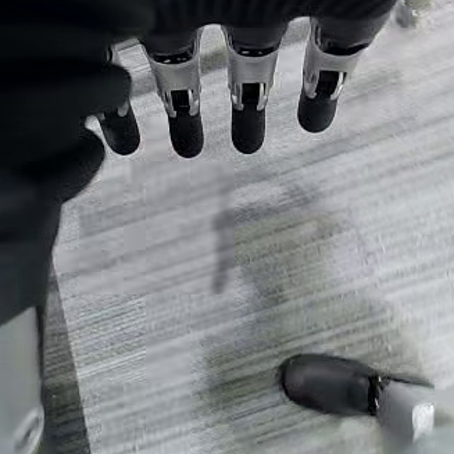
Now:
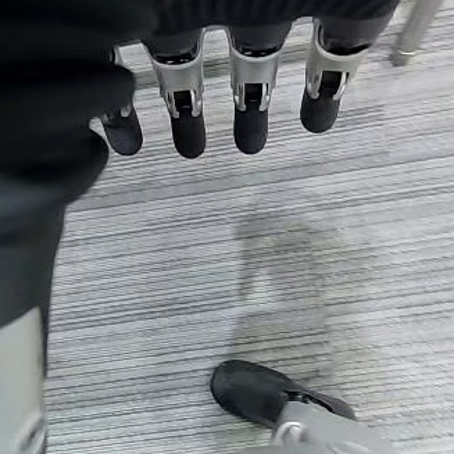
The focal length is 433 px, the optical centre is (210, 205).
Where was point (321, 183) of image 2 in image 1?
[353, 159]
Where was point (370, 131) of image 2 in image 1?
[391, 98]
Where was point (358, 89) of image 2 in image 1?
[373, 57]
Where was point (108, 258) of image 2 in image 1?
[149, 274]
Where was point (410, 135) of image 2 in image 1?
[433, 95]
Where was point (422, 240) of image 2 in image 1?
out of view
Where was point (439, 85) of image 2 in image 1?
[452, 41]
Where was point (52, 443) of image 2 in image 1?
out of view
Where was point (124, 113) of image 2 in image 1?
on the gripper
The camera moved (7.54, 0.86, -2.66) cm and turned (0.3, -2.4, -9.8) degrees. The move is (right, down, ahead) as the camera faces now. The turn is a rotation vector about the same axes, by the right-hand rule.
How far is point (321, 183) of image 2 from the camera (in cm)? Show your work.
In image 1: (353, 159)
Lens distortion: small
With the camera's turn undone = (353, 159) rotated by (-0.3, 2.4, 9.8) degrees = (379, 188)
Disparity in x = 379 - 321 = 58 px
Pixels from centre = 379 - 210 = 169 px
Depth = (focal length × move right - pixels from centre × move ahead) / disparity = (433 × 7.54 - 169 × (-2.66)) / 58 = (3264.82 - (-449.54)) / 58 = 3714.36 / 58 = 64.0 cm
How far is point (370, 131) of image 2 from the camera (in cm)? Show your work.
In image 1: (391, 98)
Lens distortion: small
With the camera's turn undone = (391, 98) rotated by (-0.3, 2.4, 9.8) degrees = (428, 133)
Disparity in x = 428 - 370 = 58 px
Pixels from centre = 428 - 210 = 218 px
Depth = (focal length × move right - pixels from centre × move ahead) / disparity = (433 × 7.54 - 218 × (-2.66)) / 58 = (3264.82 - (-579.88)) / 58 = 3844.7 / 58 = 66.3 cm
